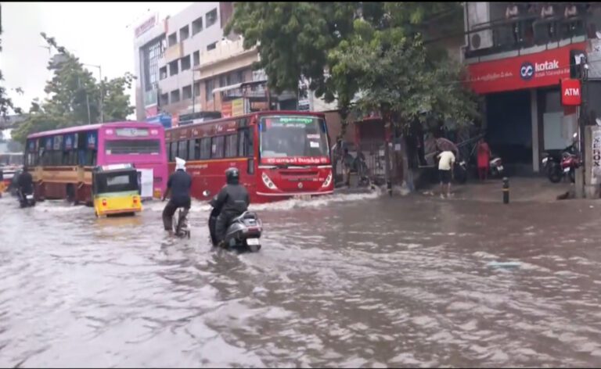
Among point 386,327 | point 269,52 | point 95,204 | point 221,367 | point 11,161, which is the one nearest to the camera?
point 221,367

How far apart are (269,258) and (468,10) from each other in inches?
202

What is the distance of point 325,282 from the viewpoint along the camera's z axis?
30.6 ft

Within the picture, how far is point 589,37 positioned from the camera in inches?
727

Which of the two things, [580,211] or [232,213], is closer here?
[232,213]

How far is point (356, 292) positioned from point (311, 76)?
16.1 metres

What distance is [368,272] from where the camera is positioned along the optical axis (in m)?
9.96

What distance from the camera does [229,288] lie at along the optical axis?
29.7 feet

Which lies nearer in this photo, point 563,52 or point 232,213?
point 232,213

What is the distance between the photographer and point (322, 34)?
21.3 metres

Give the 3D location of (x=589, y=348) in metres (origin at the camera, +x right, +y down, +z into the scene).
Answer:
(2.43, 1.38, 6.29)

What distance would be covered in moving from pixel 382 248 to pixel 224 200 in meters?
2.70

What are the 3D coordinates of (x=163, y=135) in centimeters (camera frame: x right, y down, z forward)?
(-440, -157, 2400)

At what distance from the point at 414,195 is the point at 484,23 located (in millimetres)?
10108

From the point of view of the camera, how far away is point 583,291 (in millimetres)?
8477

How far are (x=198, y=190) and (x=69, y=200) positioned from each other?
4.95 metres

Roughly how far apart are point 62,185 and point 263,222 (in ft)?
39.5

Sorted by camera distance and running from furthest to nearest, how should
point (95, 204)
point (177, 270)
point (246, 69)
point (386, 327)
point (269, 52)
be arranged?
point (246, 69), point (269, 52), point (95, 204), point (177, 270), point (386, 327)

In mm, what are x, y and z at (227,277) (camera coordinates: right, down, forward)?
(-959, 1215, 9812)

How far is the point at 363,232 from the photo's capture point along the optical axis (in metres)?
14.4

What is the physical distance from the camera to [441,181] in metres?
21.5

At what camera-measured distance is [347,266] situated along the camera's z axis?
34.3 feet

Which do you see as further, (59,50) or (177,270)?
(177,270)
